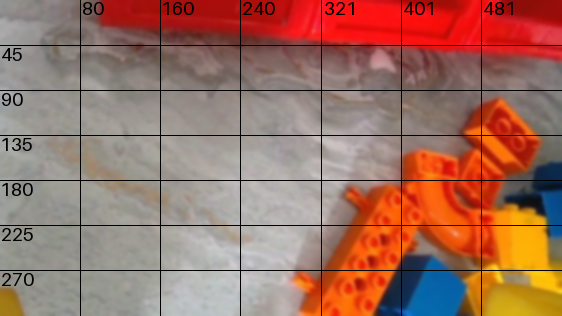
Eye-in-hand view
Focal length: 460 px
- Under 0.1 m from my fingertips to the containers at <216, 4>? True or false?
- false
